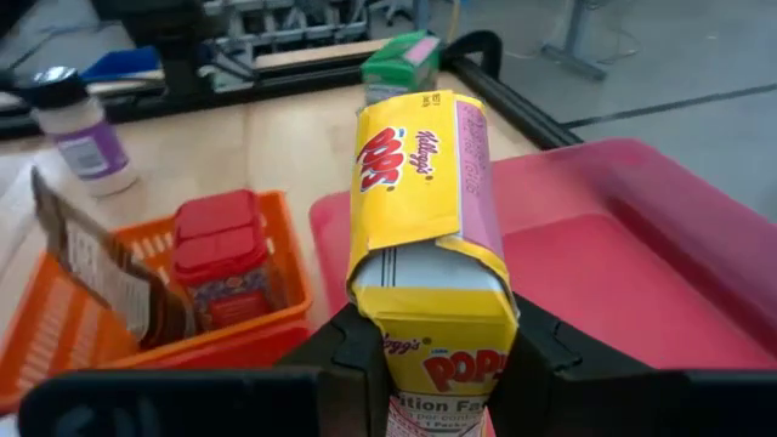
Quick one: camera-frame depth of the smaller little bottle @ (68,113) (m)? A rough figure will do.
It's 0.33 m away.
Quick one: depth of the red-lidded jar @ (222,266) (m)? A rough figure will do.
It's 0.19 m away.
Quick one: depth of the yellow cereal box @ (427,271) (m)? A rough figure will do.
It's 0.08 m away.
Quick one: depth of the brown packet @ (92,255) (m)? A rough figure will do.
It's 0.19 m away.
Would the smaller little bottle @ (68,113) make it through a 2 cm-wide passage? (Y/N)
N
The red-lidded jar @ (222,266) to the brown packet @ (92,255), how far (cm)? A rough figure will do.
Close to 6 cm.
